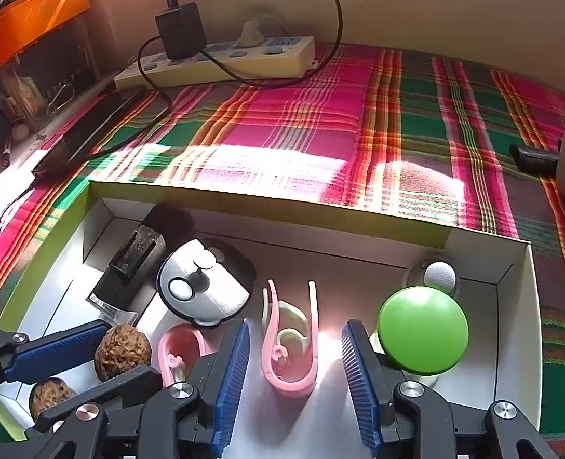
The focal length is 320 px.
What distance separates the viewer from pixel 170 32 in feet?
1.015

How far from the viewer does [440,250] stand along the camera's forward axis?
126mm

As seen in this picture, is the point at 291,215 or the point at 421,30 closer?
the point at 291,215

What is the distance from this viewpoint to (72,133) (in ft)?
0.965

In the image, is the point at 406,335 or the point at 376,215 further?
the point at 376,215

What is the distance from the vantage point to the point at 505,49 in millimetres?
280

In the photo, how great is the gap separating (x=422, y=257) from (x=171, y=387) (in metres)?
0.113

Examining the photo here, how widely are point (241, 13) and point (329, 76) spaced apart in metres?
0.189

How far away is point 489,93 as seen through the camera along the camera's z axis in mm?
260

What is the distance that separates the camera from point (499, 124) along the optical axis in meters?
0.222

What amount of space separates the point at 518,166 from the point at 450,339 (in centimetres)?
17.3

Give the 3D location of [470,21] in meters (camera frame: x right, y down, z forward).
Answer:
(0.222, -0.258, 0.276)

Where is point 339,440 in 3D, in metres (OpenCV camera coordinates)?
(0.022, 0.081, 0.102)

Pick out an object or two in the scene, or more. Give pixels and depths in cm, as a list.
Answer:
- green disc [423,331]: 9.5 cm
- pink clip [290,348]: 11.7 cm

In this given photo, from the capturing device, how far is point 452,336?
0.092 metres

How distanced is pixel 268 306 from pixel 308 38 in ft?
1.027

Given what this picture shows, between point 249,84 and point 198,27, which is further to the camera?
point 198,27

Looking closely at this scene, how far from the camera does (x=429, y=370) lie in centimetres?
8.7
